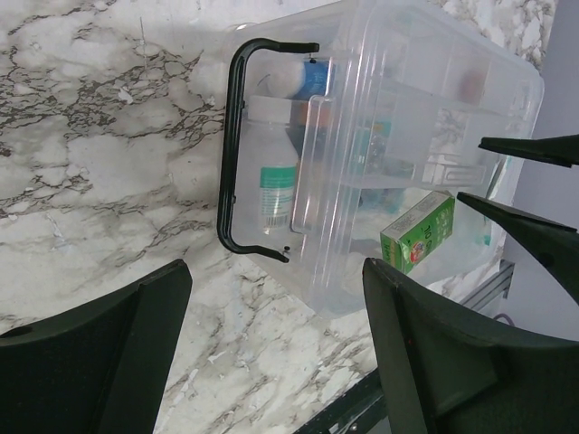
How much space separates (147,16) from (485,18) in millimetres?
404

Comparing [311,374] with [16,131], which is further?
[311,374]

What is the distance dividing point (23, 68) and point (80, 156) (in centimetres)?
5.0

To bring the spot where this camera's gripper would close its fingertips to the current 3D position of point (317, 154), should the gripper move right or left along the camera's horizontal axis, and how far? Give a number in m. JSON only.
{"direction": "right", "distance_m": 0.018}

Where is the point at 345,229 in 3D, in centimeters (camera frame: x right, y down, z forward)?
(2.5, 0.4, 17.3)

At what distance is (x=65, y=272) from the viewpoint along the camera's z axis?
21.6cm

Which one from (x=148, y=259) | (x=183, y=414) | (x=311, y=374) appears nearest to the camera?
(x=148, y=259)

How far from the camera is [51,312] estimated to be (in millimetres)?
218

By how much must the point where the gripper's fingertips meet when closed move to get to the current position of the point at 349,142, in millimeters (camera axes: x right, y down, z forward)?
(32, -54, 9)

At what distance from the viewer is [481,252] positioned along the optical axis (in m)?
0.30

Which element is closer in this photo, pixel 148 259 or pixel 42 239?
pixel 42 239

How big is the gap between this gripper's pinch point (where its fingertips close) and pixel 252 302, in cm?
18.4

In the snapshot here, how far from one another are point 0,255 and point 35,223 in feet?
0.08

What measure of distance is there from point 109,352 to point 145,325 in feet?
0.06

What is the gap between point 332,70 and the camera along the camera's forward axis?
0.15 m

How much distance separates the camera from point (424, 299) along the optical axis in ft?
0.32

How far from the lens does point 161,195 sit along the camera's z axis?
9.46 inches

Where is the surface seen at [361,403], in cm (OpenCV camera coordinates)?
(10.0, 26.5, 51.2)

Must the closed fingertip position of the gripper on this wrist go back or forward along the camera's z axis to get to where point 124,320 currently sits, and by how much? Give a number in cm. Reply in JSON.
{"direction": "back", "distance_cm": 5.9}

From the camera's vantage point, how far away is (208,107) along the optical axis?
242mm

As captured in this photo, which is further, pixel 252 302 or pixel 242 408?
pixel 242 408

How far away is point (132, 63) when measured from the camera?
20.6 centimetres

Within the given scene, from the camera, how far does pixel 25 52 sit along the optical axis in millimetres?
175

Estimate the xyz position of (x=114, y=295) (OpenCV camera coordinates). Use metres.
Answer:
(-0.051, 0.021, 0.102)

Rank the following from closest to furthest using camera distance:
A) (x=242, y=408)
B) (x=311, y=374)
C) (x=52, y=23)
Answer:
(x=52, y=23) → (x=242, y=408) → (x=311, y=374)

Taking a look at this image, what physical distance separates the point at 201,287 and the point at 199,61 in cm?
16.6
